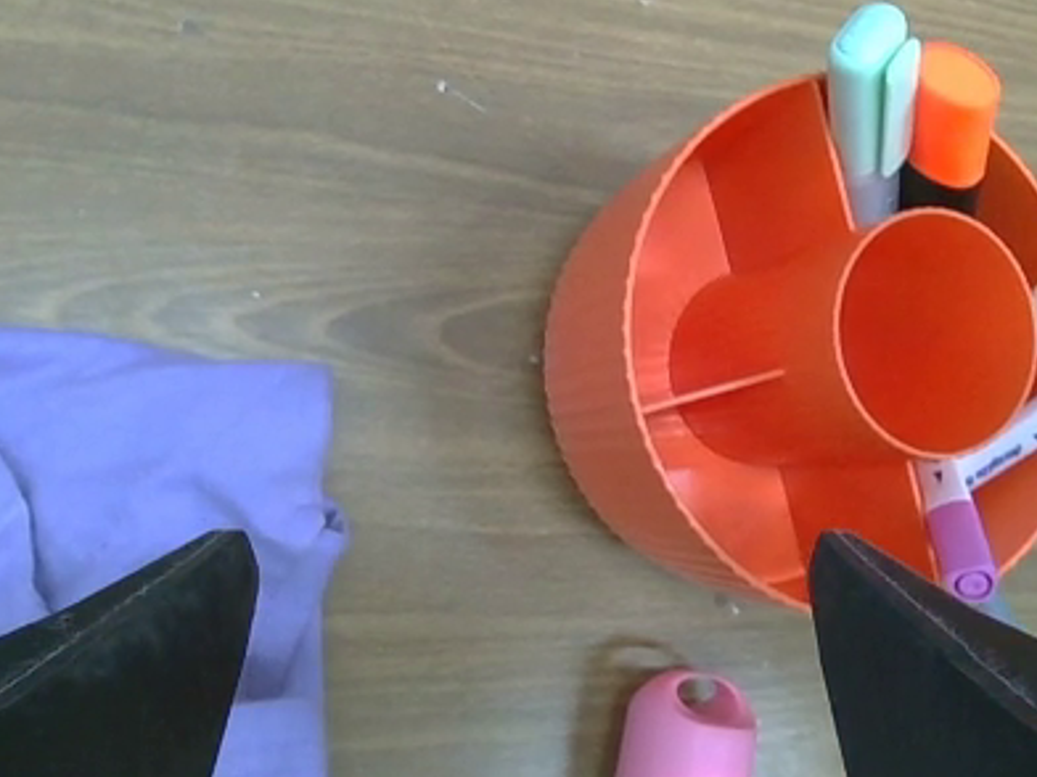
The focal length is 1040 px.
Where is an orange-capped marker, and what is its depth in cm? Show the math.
Position in the image: (956, 101)
Opposite edges: (913, 123), (991, 135)
Apparent size = sqrt((991 - 913)**2 + (135 - 123)**2) = 79 px
Real size ~ 2.0 cm
Distance from the camera = focal length * real size / apparent size = 1040 * 2.0 / 79 = 26.3 cm
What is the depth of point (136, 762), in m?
0.111
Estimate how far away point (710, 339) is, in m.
0.306
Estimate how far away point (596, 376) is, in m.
0.273
